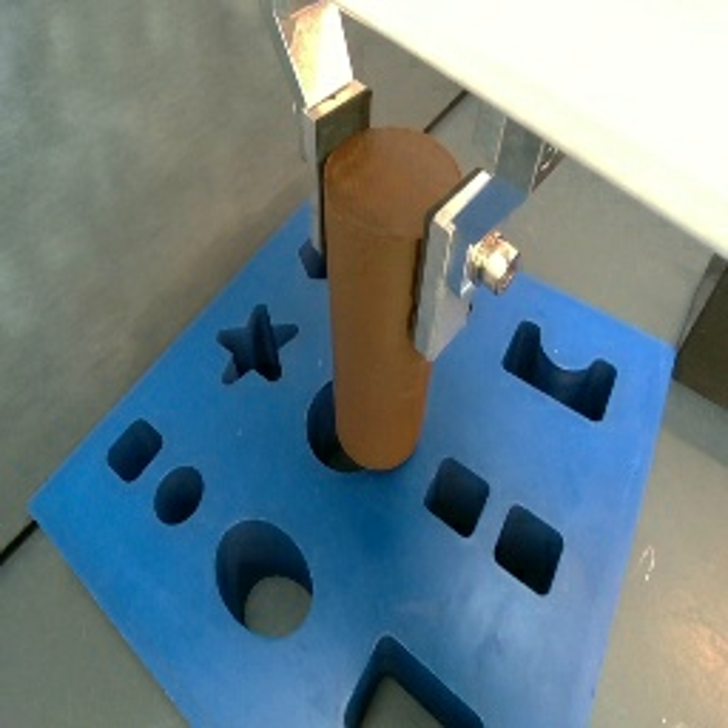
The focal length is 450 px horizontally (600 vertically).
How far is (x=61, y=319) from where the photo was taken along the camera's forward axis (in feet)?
0.849

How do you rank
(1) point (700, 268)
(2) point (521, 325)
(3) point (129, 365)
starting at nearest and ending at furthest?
(2) point (521, 325) < (3) point (129, 365) < (1) point (700, 268)

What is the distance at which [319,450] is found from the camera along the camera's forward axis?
24.2cm

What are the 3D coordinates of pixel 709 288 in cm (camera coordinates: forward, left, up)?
(30.5, -24.5, 4.1)

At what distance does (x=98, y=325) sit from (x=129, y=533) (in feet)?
0.394

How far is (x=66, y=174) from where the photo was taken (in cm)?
26.4

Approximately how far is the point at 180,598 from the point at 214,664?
1.01 inches

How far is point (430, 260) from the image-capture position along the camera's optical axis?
0.119 meters

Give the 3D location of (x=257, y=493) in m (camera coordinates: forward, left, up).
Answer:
(0.201, 0.044, -0.043)

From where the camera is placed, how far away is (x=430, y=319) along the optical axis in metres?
0.130

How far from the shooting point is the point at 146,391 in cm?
23.4

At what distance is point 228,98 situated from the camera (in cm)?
32.2

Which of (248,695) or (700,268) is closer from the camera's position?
(248,695)

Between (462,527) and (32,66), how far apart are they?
310mm

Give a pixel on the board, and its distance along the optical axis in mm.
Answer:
(567,459), 200 mm

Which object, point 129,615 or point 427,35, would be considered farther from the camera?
point 129,615

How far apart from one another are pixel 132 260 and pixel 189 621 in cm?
18.3

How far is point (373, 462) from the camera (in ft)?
0.618
